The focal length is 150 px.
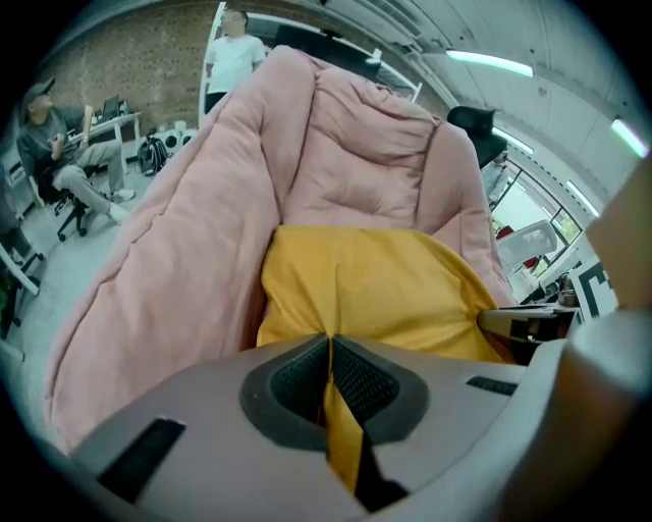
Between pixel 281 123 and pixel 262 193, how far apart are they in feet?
0.505

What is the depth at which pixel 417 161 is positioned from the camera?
354 mm

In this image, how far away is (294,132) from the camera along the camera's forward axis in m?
0.250

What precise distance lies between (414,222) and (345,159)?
9.70 inches

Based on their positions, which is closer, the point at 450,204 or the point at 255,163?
the point at 255,163

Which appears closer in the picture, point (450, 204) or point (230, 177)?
point (230, 177)

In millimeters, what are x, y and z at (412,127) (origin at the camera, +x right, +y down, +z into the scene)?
(221, -353, 307)

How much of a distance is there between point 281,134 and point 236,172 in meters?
0.148

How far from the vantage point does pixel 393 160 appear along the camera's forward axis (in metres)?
0.351

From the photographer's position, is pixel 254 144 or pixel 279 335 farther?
pixel 254 144

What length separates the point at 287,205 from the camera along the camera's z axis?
0.316m

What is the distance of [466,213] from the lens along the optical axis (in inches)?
11.54

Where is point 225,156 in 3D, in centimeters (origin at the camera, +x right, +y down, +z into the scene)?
(-12.5, -12.4, 14.4)

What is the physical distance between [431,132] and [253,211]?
537mm

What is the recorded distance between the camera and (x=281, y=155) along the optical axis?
0.249 m

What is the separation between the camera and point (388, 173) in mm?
363

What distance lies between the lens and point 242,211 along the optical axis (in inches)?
6.26
